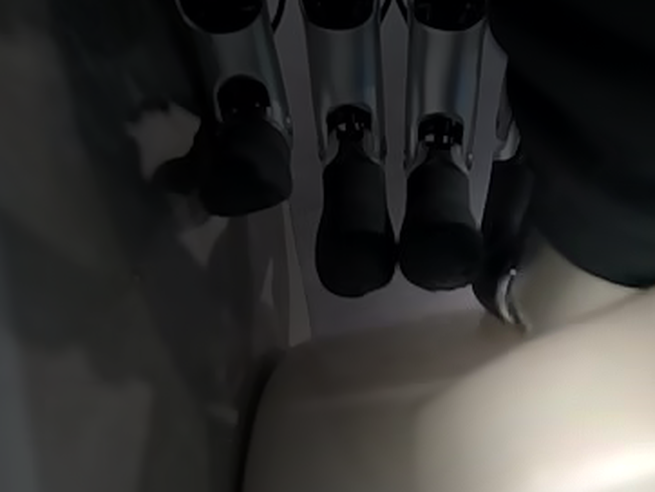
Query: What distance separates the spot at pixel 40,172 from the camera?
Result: 8.8 centimeters.
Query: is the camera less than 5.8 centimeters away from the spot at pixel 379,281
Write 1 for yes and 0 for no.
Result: 0
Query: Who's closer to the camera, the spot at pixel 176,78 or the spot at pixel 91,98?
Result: The spot at pixel 91,98 is nearer the lens.
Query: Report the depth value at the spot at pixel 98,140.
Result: It's roughly 10.0 centimeters from the lens.
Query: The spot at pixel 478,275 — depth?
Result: Close to 13.0 centimeters.
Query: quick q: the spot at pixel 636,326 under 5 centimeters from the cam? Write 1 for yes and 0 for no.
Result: 0
